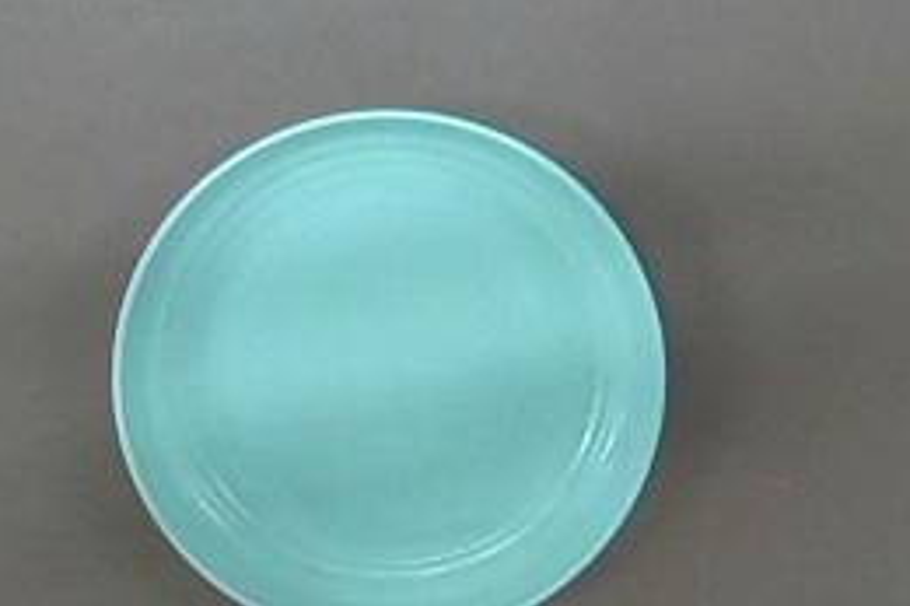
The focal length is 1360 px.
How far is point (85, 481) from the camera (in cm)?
51.8
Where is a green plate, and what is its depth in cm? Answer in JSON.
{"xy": [386, 383], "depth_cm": 50.7}
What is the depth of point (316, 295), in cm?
50.2
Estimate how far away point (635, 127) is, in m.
0.498
